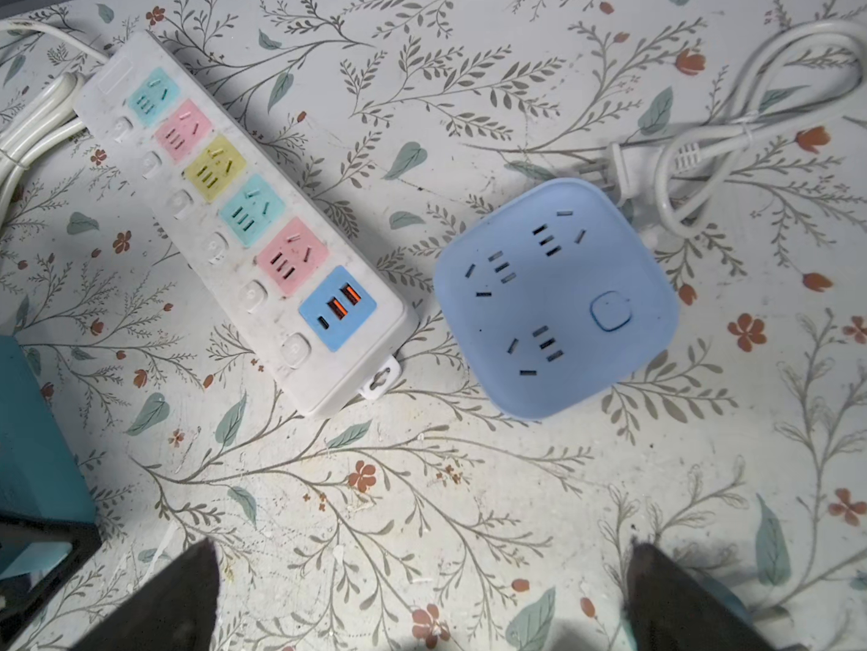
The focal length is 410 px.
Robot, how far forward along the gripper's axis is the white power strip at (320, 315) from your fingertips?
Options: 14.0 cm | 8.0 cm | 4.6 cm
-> 14.0 cm
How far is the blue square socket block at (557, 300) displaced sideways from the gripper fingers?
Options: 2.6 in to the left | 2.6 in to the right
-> 2.6 in to the right
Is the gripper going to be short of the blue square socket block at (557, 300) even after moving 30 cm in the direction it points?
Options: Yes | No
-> No
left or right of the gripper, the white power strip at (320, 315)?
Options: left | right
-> left
